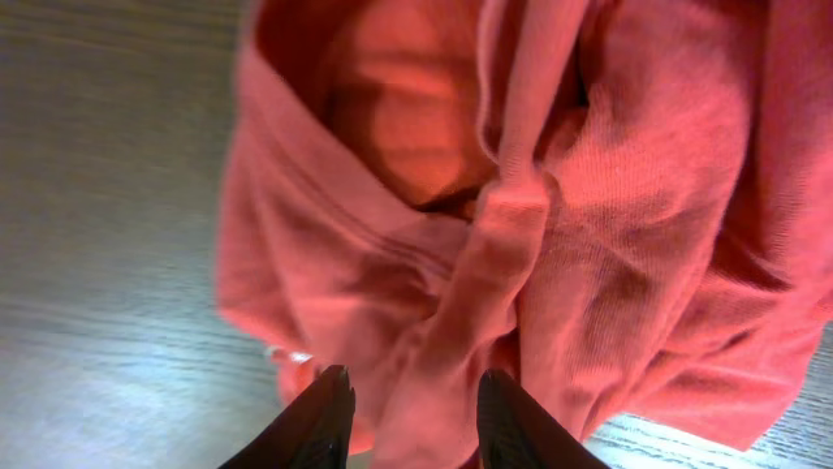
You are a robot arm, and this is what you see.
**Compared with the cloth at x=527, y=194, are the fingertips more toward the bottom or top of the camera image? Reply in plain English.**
The fingertips are nearer the bottom of the camera image than the cloth at x=527, y=194.

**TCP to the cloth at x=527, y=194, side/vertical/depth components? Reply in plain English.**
2.7 centimeters to the right, 3.8 centimeters up and 2.2 centimeters forward, relative to the hand.

